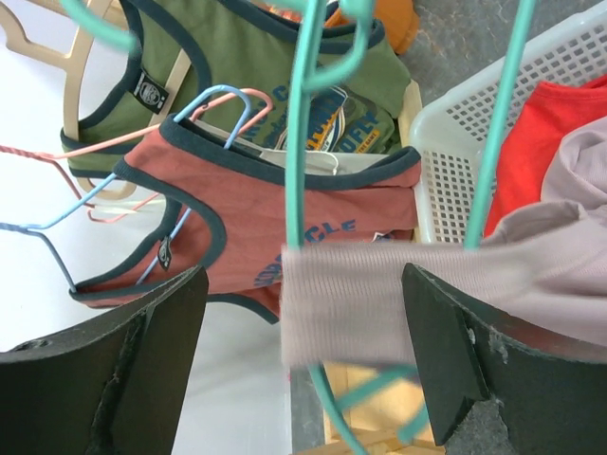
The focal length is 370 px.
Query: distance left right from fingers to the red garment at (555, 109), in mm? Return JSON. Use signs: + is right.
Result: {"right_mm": 263}
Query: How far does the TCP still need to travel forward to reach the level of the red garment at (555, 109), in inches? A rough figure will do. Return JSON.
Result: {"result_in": 10}
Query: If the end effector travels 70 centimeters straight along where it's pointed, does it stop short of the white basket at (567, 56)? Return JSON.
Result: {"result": false}
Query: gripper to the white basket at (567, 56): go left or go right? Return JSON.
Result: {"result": "right"}
